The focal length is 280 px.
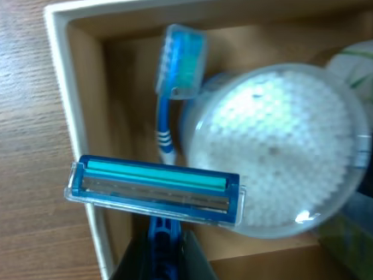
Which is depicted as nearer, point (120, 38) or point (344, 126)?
point (344, 126)

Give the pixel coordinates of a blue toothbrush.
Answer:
[179,63]

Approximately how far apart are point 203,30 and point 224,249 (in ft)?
0.560

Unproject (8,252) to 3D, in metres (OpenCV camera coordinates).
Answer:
(-0.143, 0.090, 0.210)

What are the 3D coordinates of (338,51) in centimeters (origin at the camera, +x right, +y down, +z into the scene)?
(10.4, -6.1, 19.9)

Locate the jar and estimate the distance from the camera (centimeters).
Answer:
(278, 145), 12.5 centimeters

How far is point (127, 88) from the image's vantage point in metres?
0.189

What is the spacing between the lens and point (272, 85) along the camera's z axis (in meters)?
0.118

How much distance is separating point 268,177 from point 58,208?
0.161 m

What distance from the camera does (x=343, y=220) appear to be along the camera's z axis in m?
0.169

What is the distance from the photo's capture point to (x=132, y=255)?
0.234ft

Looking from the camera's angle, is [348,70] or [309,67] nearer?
[309,67]

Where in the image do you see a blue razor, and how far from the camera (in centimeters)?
[152,190], 7.7 centimeters

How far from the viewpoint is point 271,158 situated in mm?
126

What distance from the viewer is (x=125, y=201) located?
7.7 cm

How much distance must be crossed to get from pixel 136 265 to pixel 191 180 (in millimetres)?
26

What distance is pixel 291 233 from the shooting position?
132mm

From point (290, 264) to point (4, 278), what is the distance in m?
0.233

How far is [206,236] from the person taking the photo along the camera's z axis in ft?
0.743

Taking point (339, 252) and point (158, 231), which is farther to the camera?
point (339, 252)
